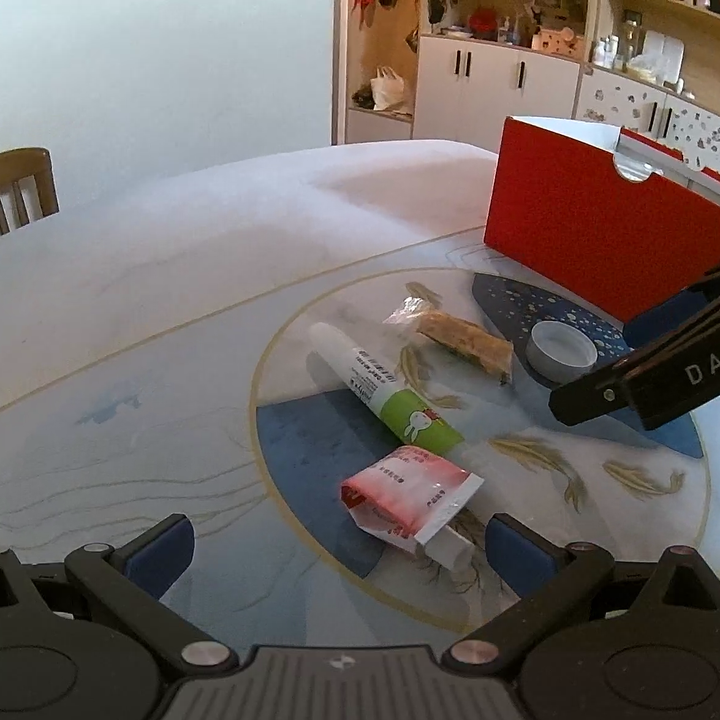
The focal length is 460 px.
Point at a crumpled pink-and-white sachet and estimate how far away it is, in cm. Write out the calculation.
Position in the image: (407, 497)
Opposite edges: (396, 546), (435, 455)
Size in pixels = sqrt((435 - 396)^2 + (546 - 455)^2) = 99 px
Real size: about 3.3 cm
Depth = focal length * real size / size in pixels = 460 * 3.3 / 99 = 15.3 cm
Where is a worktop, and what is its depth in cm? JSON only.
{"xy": [101, 295], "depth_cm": 27.2}
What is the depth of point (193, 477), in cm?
17.6
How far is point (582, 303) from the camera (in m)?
0.282
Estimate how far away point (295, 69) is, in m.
1.017
